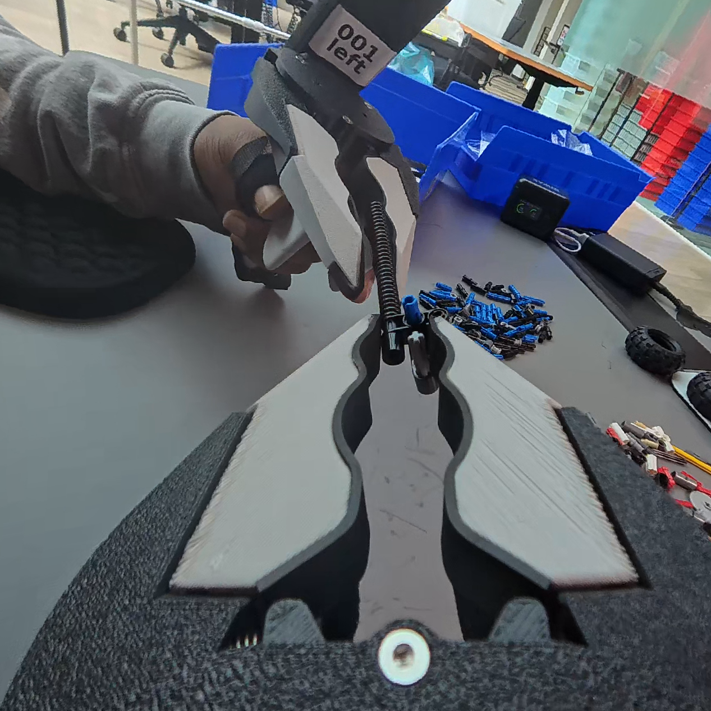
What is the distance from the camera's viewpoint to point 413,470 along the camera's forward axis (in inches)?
9.86

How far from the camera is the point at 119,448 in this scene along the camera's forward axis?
0.725 feet

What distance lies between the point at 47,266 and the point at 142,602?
0.264 meters

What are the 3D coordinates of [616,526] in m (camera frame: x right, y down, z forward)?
(0.041, 0.027, 0.066)

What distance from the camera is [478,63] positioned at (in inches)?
131.42

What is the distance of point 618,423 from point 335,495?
0.316 meters

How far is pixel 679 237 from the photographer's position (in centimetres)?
376.9

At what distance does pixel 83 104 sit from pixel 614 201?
2.210ft

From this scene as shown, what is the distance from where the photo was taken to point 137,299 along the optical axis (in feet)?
0.963

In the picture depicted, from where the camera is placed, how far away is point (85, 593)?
0.066 meters

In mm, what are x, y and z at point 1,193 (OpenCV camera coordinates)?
(-213, -98, 311)

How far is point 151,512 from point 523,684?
60mm

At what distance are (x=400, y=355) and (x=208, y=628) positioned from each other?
0.095m

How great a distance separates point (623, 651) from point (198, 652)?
0.052 meters

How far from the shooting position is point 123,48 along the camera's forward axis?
2906 mm

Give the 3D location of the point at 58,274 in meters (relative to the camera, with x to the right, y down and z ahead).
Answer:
(-0.159, -0.043, 0.272)

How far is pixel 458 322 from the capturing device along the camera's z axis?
368 mm

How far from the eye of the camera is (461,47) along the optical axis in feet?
8.583
